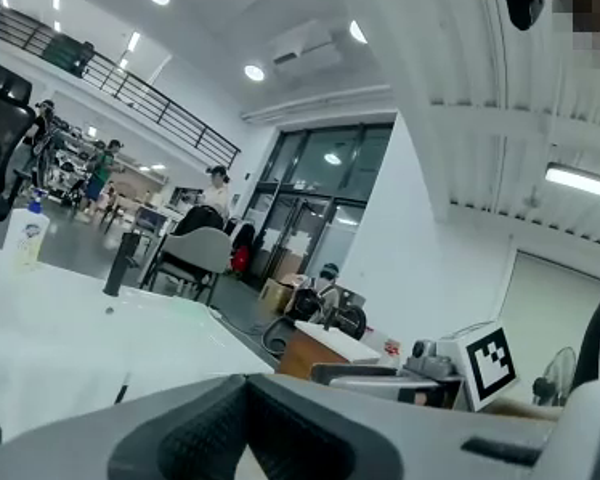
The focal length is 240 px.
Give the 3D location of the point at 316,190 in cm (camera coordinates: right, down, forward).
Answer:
(38.7, -110.1, 543.4)

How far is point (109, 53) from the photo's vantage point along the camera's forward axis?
12.939ft

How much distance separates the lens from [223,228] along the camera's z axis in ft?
5.238

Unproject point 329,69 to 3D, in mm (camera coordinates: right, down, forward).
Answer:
(821, -3842, 5044)

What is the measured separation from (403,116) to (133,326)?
2425mm

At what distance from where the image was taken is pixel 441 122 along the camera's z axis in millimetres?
2122

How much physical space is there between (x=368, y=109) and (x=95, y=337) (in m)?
5.784

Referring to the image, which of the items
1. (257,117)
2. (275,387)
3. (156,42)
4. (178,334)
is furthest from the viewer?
(257,117)

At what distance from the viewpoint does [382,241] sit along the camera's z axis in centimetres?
393.8

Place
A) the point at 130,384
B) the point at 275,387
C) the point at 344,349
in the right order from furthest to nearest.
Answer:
the point at 344,349, the point at 130,384, the point at 275,387

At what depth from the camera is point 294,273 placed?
4936 millimetres

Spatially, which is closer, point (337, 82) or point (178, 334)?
point (178, 334)

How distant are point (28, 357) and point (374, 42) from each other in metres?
2.139

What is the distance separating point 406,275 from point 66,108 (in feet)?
24.451

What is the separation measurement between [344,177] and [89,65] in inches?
255.30

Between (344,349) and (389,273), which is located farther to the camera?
(389,273)

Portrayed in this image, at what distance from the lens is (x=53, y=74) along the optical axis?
2.936m

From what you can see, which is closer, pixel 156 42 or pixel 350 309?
pixel 350 309

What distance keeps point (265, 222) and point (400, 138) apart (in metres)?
3.392

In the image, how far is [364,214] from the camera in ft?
14.049

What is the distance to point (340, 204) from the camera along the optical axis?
5006 millimetres

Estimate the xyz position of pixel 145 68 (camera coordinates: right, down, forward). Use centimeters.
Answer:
(-370.7, -457.9, 471.2)

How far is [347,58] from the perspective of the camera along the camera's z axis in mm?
4618
